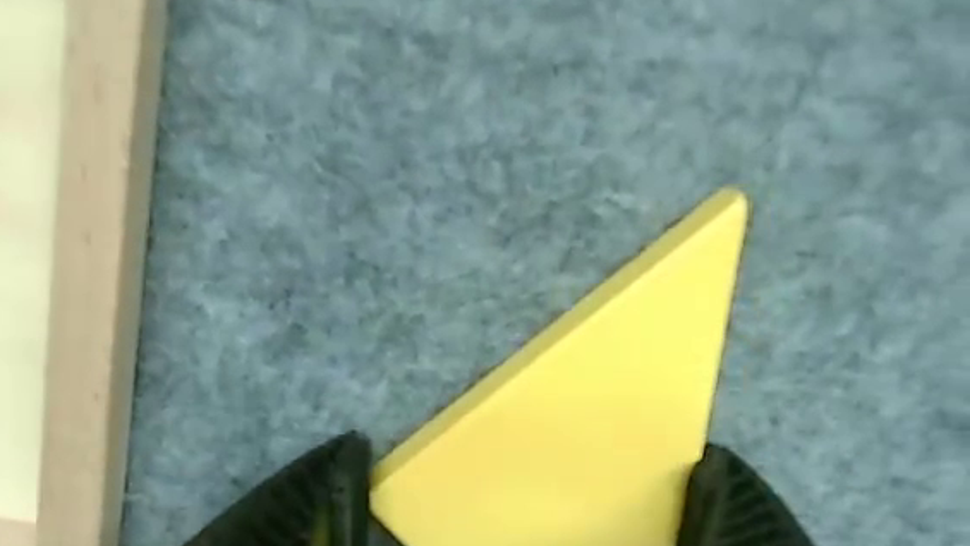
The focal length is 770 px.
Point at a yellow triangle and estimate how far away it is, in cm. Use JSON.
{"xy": [536, 495], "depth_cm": 11.1}
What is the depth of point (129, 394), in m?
0.12
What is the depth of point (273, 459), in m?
0.12
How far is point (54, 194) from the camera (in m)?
0.11
